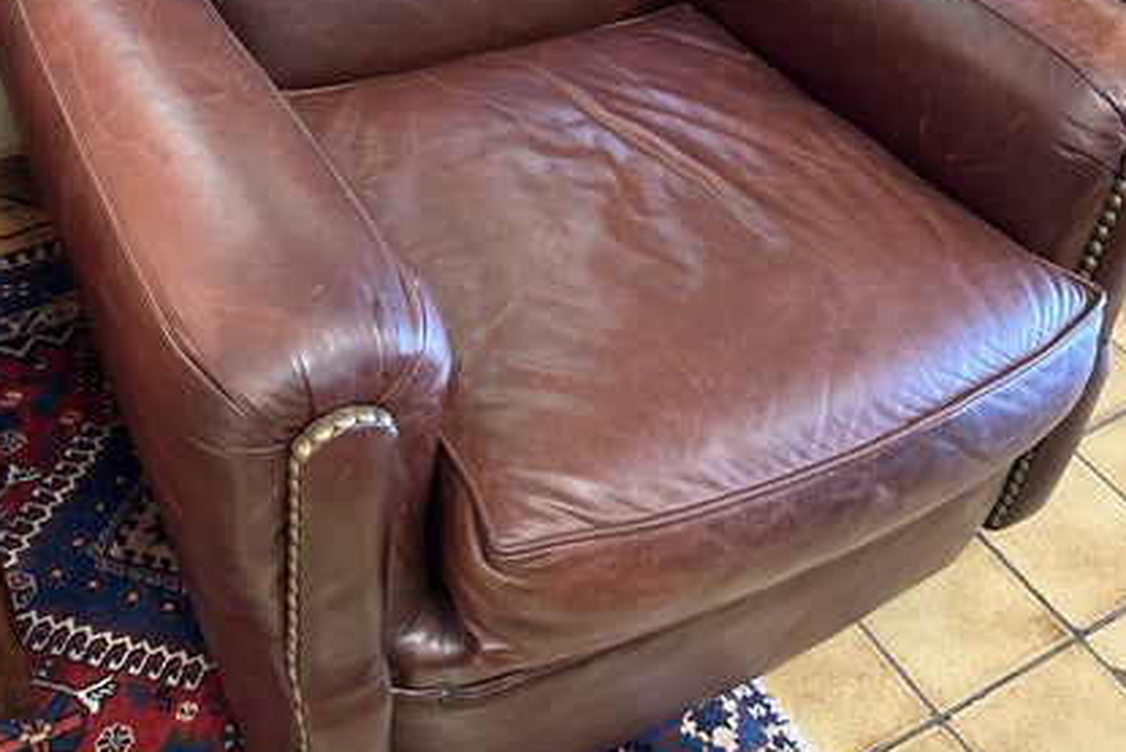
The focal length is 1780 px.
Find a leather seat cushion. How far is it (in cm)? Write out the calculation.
Pixel: (685, 329)
Edge pixels: (294, 101), (1021, 449)
Span in pixels = √((1021 - 294)² + (449 - 101)²) = 806 px
Actual span ≈ 61.9 cm
Distance from the camera = focal length × actual span / span in pixels = 1780 × 61.9 / 806 = 136.7 cm
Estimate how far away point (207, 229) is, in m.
1.14
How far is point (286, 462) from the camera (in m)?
1.10
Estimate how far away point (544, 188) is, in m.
1.48
